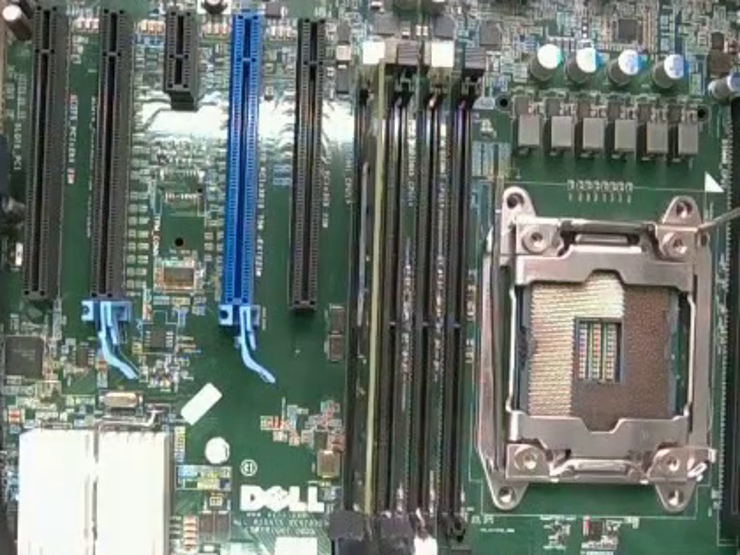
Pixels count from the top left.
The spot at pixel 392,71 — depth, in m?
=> 0.220
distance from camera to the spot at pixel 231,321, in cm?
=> 20.6
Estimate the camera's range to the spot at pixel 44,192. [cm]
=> 20.5
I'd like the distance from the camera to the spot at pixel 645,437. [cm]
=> 22.6
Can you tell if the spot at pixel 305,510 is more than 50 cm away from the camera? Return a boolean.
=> false
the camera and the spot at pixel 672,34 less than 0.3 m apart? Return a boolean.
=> true
